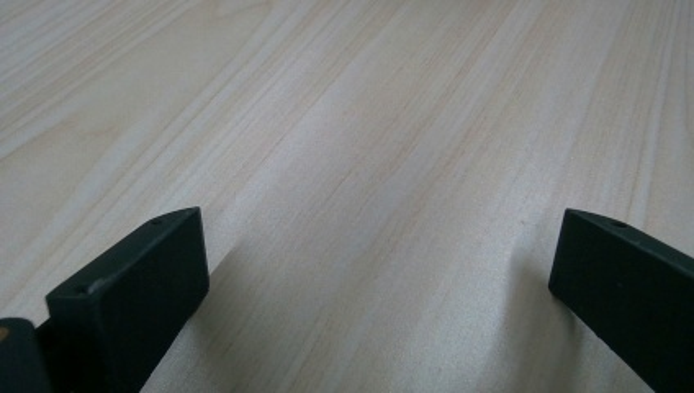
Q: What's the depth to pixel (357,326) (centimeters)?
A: 9.9cm, roughly.
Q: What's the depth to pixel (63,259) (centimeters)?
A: 10.8cm, roughly.
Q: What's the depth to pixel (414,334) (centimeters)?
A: 9.8cm, roughly.
